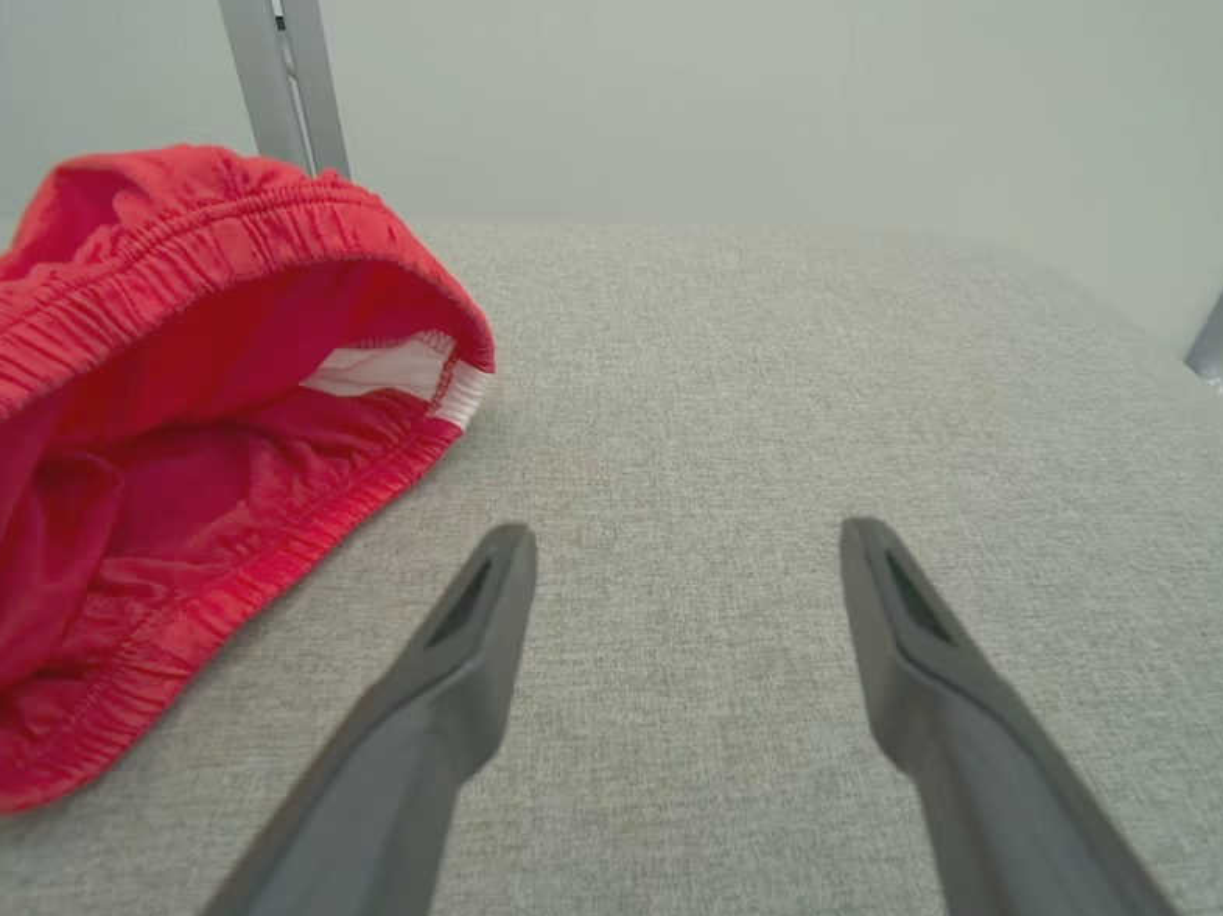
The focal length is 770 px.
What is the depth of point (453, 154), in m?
0.694
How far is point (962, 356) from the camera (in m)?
0.325
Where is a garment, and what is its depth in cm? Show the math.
Pixel: (19, 467)
Endpoints: (2, 254), (148, 725)
Size in pixels = √((148 - 2)² + (725 - 254)²) = 493 px
Actual size ≈ 10.7 cm
Distance from the camera = focal length · actual size / size in pixels = 770 · 10.7 / 493 = 16.7 cm
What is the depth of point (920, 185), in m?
0.747
